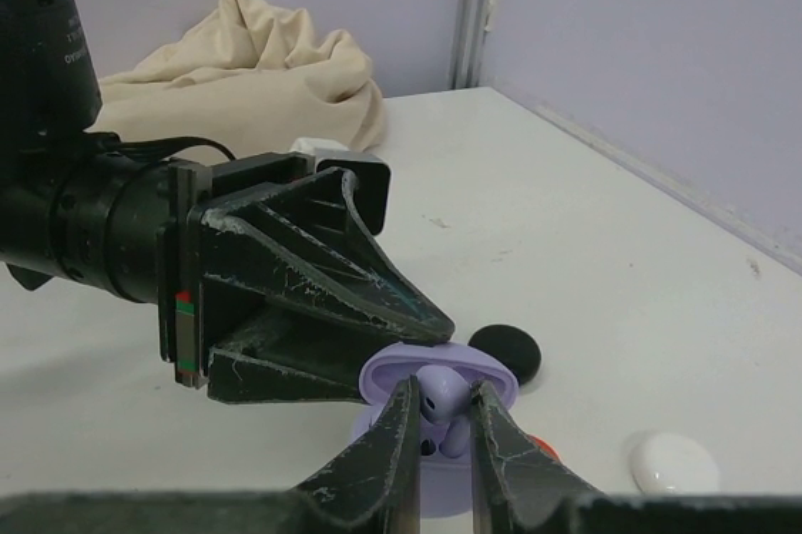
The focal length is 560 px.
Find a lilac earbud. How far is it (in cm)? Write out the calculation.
Pixel: (445, 389)
Edge pixels: (440, 367), (449, 420)
Apparent span = sqrt((449 - 440)^2 + (420 - 367)^2) = 54 px
Actual span ≈ 1.5 cm
Distance from the camera = focal length * actual span / apparent span = 560 * 1.5 / 54 = 15.6 cm
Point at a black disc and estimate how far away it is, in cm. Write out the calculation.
Pixel: (510, 346)
Edge pixels: (483, 327), (538, 370)
Apparent span = sqrt((538 - 483)^2 + (370 - 327)^2) = 70 px
Actual span ≈ 4.7 cm
Distance from the camera = focal length * actual span / apparent span = 560 * 4.7 / 70 = 37.6 cm
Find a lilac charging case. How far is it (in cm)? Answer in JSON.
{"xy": [445, 476], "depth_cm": 16.6}
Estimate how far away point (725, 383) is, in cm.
39.0
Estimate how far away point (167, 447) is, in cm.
29.2
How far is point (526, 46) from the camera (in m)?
0.70
